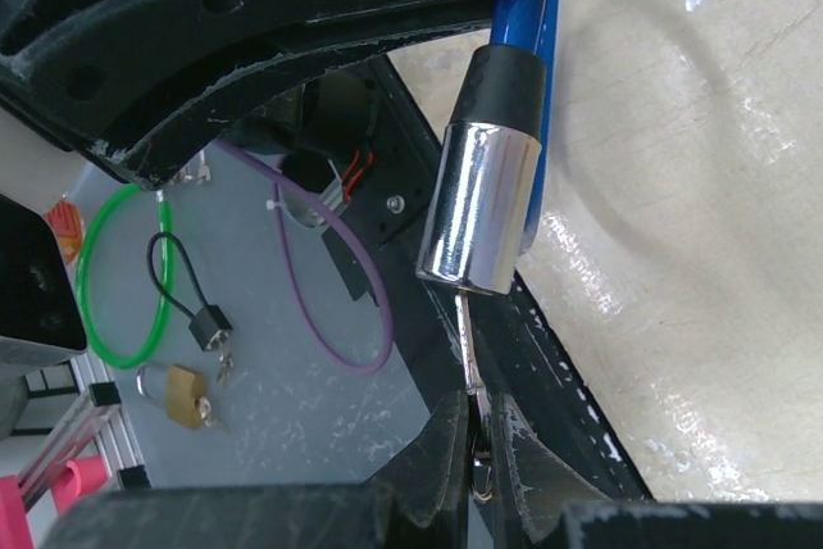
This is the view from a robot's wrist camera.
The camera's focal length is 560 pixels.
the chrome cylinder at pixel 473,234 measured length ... 3.9 centimeters
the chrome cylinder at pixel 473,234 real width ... 2.3 centimeters
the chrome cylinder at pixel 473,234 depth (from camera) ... 13.1 centimeters
